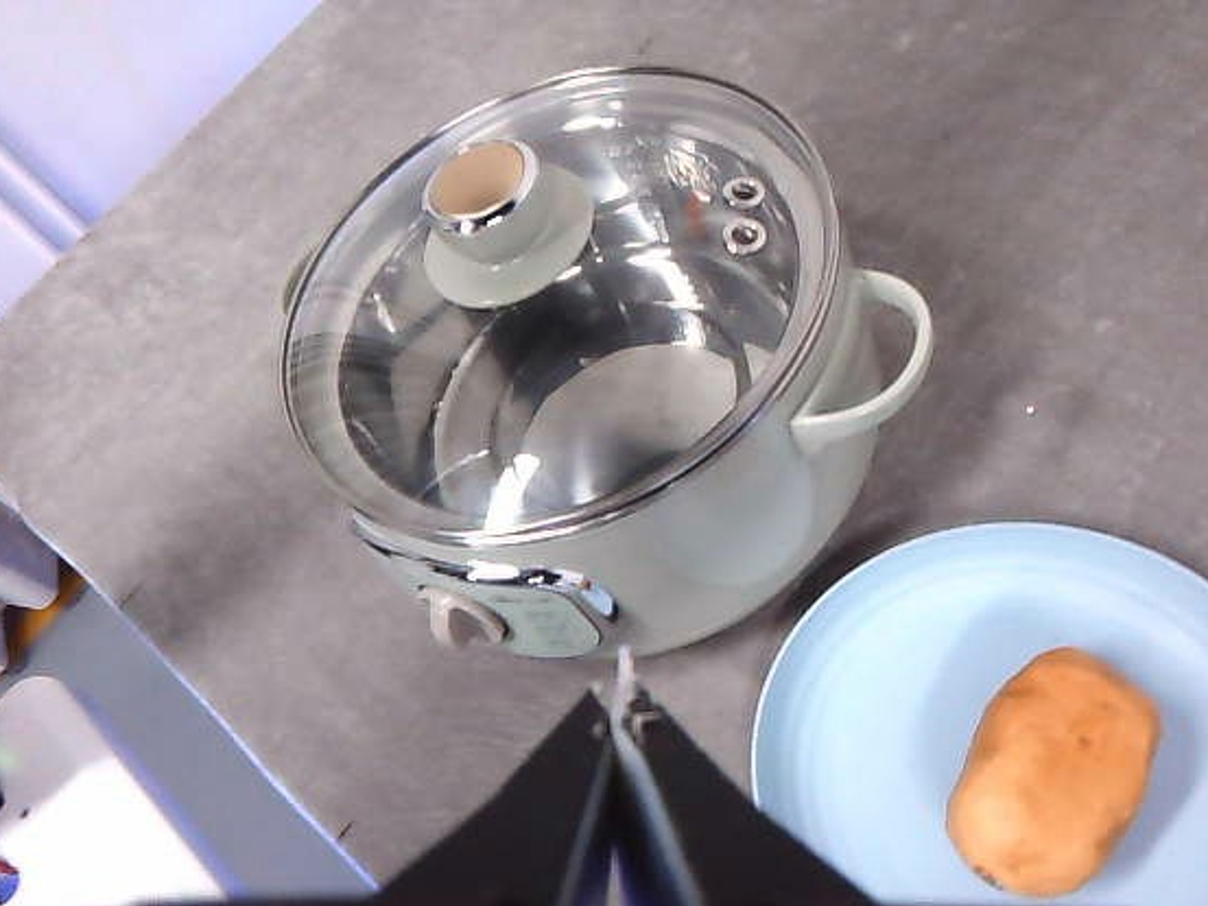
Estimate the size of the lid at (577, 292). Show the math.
True size ≈ 23.3 cm
Edge pixels: (313, 455), (812, 149)
Size in the image = √((812 - 313)² + (455 - 149)²) = 585 px
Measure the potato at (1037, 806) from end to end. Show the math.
True size ≈ 8.5 cm
Edge pixels: (998, 885), (1107, 667)
Size in the image = √((1107 - 998)² + (885 - 667)²) = 244 px
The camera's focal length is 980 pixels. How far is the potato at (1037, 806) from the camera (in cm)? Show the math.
Depth = focal length × true size / size in the image = 980 × 8.5 / 244 = 34.1 cm
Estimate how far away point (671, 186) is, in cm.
45.1
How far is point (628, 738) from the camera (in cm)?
11.1
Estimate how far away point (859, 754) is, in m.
0.404
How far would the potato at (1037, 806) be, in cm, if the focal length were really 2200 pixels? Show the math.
Depth = focal length × true size / size in the image = 2200 × 8.5 / 244 = 76.6 cm
